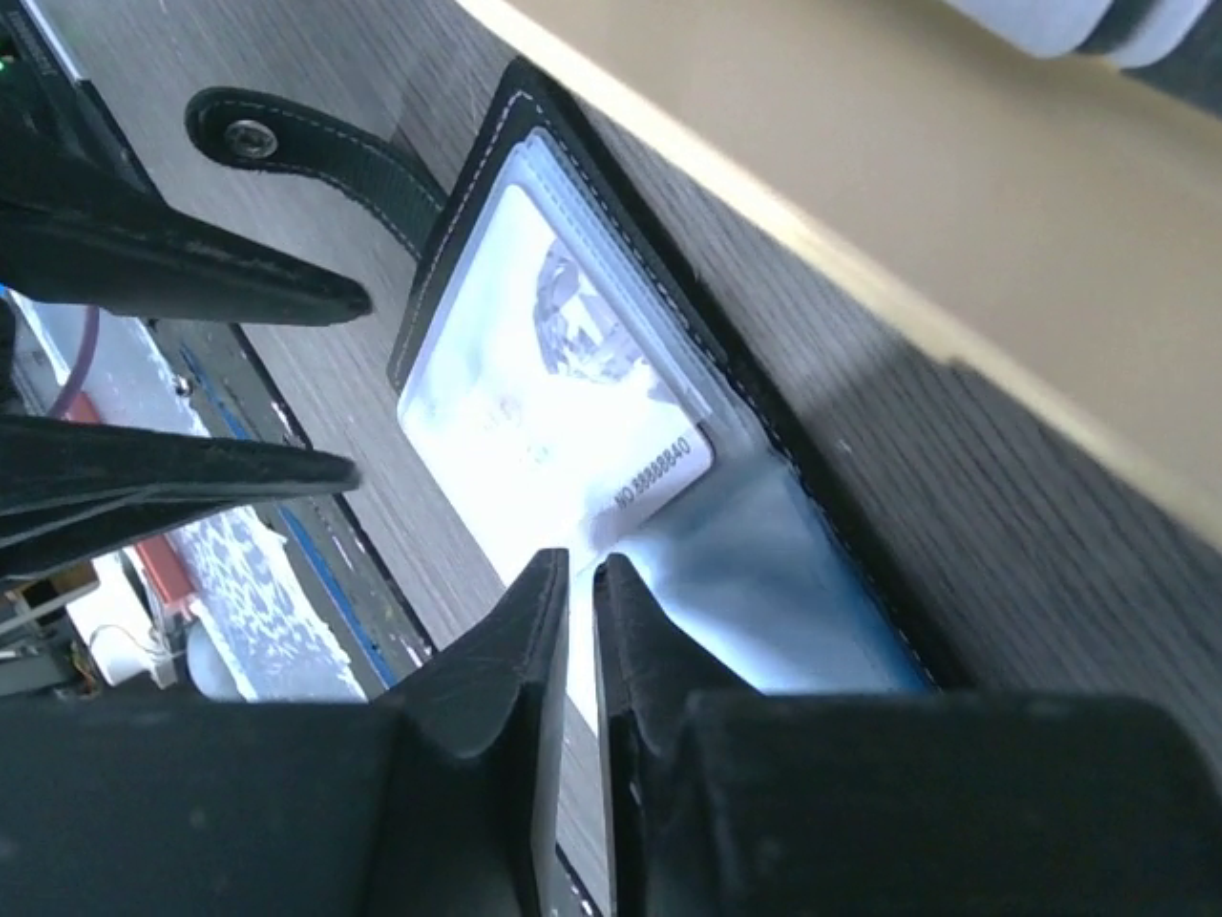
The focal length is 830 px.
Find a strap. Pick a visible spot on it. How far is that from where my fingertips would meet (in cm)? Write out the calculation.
Where the fingertips would meet: at (576, 569), depth ~ 14.9 cm
Strap: at (256, 132), depth ~ 16.2 cm
Forward = object depth - fingertip depth = 16.2 - 14.9 = 1.3 cm
Right of the fingertips ~ -6.4 cm
Down from the fingertips ~ -8.4 cm
Straight-line distance = sqrt(forward**2 + right**2 + down**2) = sqrt(1.3**2 + (-6.4)**2 + (-8.4)**2) = 10.6 cm
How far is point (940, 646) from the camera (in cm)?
11.4
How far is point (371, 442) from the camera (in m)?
0.250
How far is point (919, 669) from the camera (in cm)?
11.4
